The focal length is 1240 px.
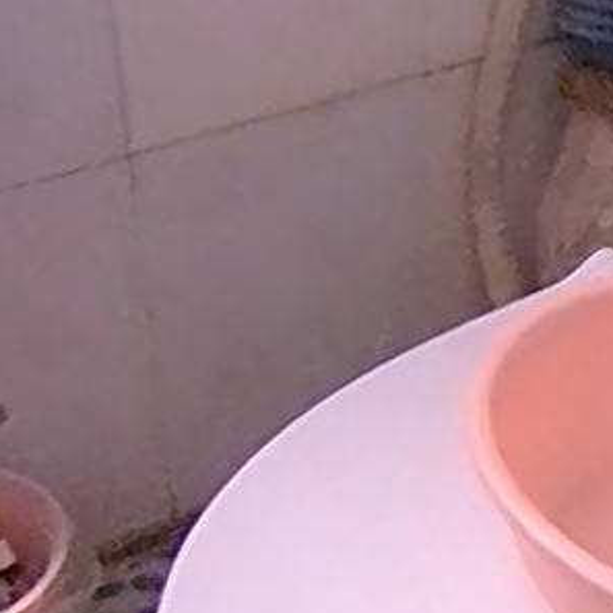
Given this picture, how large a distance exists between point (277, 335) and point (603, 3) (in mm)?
487

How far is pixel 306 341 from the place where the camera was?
54.71 inches

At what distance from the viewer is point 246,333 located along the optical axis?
1.37 meters

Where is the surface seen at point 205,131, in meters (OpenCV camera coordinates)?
(-0.093, -0.161, 1.146)

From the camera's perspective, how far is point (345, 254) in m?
1.31

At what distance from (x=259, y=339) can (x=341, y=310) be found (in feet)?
0.32

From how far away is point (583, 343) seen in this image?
752 mm

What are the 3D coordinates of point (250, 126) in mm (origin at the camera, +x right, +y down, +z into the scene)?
(-52, -168, 1166)

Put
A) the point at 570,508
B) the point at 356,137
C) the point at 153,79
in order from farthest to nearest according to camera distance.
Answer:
the point at 356,137
the point at 153,79
the point at 570,508

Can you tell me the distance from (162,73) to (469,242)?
401 mm

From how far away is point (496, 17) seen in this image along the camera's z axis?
1.18m

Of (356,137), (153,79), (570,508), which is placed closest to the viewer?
(570,508)

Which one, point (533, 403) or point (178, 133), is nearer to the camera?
point (533, 403)

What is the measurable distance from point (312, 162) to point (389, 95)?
9.8 cm

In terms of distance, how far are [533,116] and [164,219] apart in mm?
381

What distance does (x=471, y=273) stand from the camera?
133.7 centimetres

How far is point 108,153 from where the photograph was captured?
3.723 ft

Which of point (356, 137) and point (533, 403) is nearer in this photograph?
point (533, 403)

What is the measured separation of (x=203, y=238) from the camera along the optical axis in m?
1.27

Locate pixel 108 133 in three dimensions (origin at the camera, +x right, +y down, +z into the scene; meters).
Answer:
(-0.177, -0.155, 1.113)

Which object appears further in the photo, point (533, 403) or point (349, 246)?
point (349, 246)

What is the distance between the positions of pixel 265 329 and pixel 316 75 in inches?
12.63

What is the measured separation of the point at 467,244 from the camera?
132.0 cm
